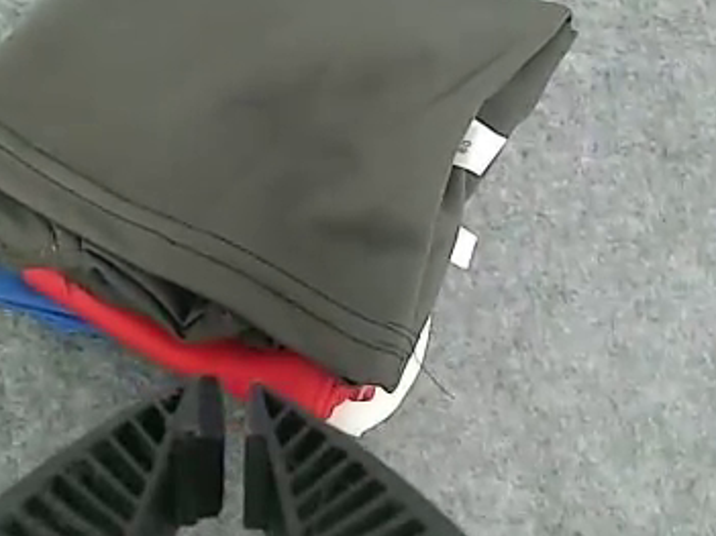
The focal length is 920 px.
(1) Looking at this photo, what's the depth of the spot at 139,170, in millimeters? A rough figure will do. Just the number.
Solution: 263
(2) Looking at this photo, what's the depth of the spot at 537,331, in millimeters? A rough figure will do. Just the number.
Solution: 374
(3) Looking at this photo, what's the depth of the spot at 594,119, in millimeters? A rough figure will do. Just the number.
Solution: 414
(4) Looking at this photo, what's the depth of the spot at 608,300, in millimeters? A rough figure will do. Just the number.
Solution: 390
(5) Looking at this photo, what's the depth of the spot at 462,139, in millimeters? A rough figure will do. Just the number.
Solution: 283
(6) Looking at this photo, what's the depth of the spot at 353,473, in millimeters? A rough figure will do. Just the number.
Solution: 112
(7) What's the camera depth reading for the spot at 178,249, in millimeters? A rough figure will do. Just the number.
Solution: 260
